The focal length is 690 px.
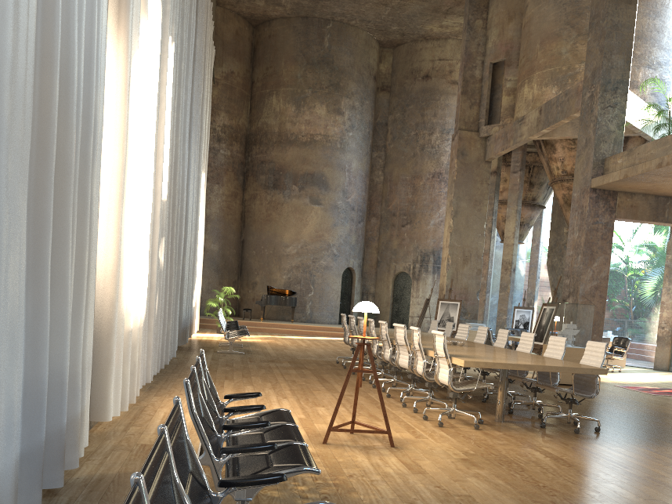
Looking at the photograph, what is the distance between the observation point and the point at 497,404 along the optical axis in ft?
25.7

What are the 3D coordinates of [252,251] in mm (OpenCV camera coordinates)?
(-3235, 0, 27152)

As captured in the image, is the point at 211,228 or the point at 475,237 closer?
the point at 475,237

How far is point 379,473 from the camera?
4.98m

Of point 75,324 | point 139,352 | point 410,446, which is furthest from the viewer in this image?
point 139,352

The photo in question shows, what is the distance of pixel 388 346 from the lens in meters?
10.0

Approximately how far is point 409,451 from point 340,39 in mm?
23366

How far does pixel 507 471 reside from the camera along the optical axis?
5.33 metres

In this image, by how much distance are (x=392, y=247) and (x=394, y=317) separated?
111 inches

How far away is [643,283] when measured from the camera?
3797cm

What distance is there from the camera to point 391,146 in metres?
28.8

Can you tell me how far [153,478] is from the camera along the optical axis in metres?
1.71

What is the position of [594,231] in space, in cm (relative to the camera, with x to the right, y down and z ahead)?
(516, -40, 1382)

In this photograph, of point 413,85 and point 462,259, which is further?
point 413,85

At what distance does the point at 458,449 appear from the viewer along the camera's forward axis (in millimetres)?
6066

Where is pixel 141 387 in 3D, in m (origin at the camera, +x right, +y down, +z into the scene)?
(-2.26, 1.56, 7.88)

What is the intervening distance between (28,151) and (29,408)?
1259 mm

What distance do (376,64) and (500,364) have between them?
2337cm

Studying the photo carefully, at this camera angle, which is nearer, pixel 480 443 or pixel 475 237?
pixel 480 443

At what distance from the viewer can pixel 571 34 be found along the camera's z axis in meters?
17.6

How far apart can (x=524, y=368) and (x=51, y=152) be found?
5068 mm

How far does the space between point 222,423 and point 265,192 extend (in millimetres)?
22855

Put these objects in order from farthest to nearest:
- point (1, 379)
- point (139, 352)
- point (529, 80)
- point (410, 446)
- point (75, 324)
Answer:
1. point (529, 80)
2. point (139, 352)
3. point (410, 446)
4. point (75, 324)
5. point (1, 379)
